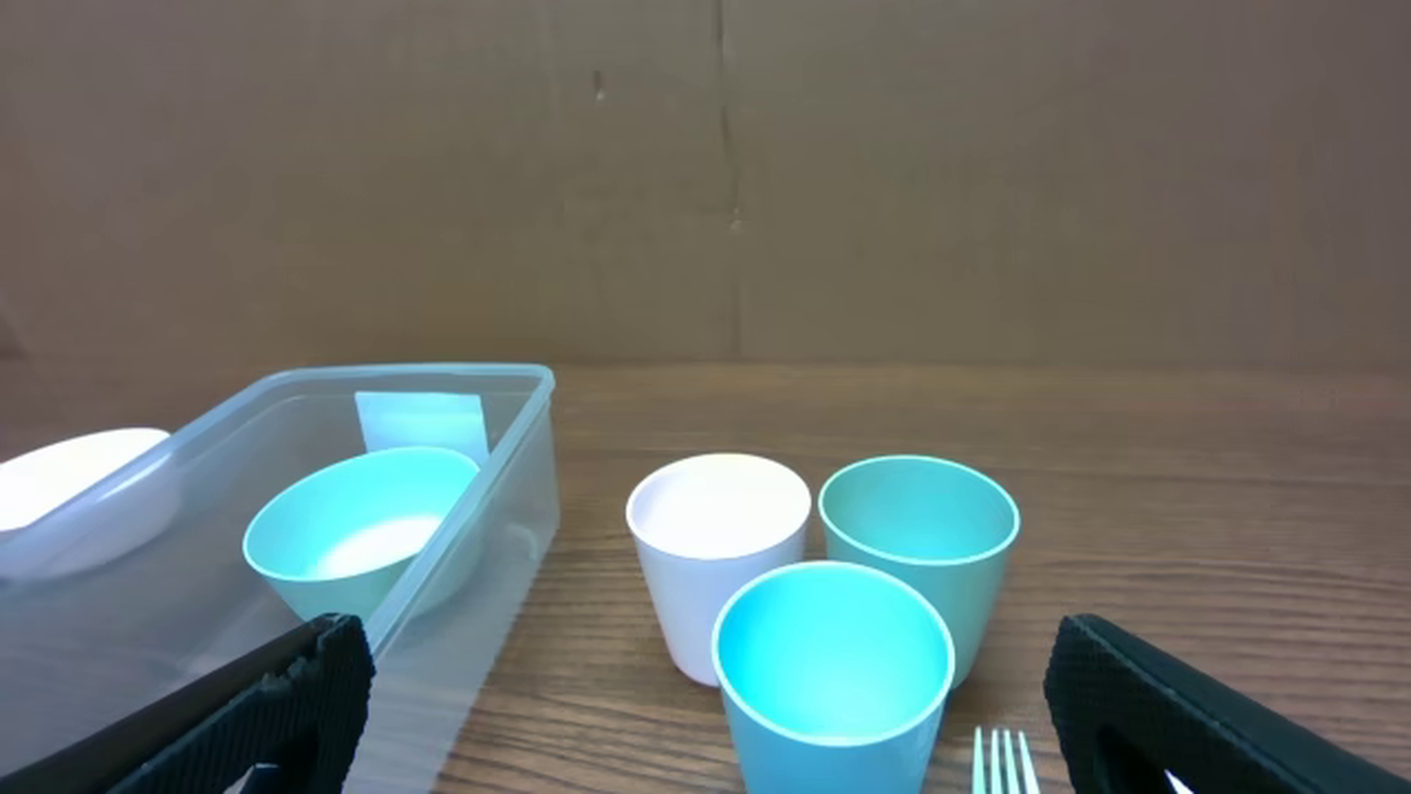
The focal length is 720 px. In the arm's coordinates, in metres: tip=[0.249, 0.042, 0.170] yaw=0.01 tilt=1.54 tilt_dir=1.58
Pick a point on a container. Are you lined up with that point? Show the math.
Container: pixel (120, 629)
Spot straight below the gripper: below the picture
Gap right in the picture ≈ -0.275 m
Gap up in the picture ≈ 0.169 m
Picture right, in the arm's axes = (cos(yaw), sin(yaw)) = (cos(0.01), sin(0.01)) = (1.000, 0.010)
Picture up, in the arm's axes = (-sin(yaw), cos(yaw)) = (-0.010, 1.000)
Move = gap right × picture right + gap up × picture up = -0.275 × (1.000, 0.010) + 0.169 × (-0.010, 1.000) = (-0.277, 0.166) m
New position = tip + move = (0.249, 0.042) + (-0.277, 0.166) = (-0.028, 0.208) m
Distance to move = √((-0.277)² + 0.166²) = 0.323 m
Lined up (within 0.02 m)? 0.323 ≥ 0.02, so no
